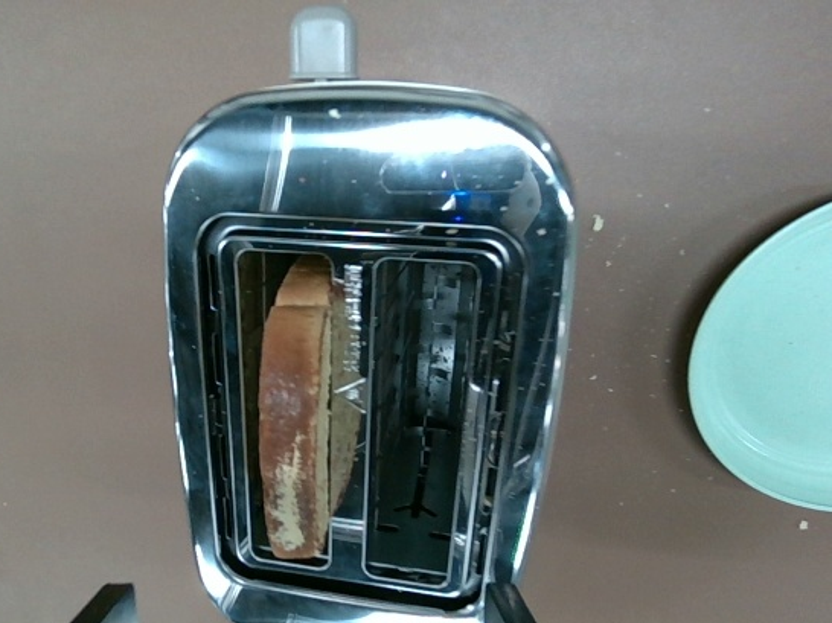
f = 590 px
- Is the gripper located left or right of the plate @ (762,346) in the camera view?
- Left
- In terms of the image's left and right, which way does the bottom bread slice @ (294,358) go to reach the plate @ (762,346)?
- Right
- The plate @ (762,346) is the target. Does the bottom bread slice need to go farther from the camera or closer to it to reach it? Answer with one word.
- Farther
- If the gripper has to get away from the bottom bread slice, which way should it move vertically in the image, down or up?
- Down
